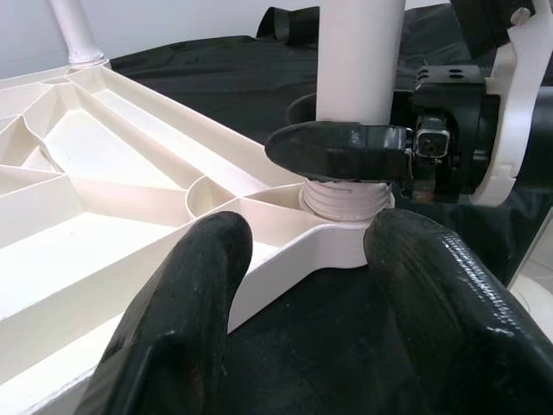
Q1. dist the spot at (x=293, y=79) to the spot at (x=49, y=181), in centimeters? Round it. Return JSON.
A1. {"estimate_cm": 31}

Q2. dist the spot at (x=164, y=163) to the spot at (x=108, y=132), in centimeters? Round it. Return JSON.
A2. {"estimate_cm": 11}

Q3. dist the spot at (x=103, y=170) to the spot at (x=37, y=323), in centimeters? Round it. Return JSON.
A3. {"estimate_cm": 16}

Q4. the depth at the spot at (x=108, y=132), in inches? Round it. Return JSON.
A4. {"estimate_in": 13}

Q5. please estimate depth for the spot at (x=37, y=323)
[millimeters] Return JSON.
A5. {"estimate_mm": 142}

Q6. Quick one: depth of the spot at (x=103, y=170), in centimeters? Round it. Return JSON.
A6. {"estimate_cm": 27}

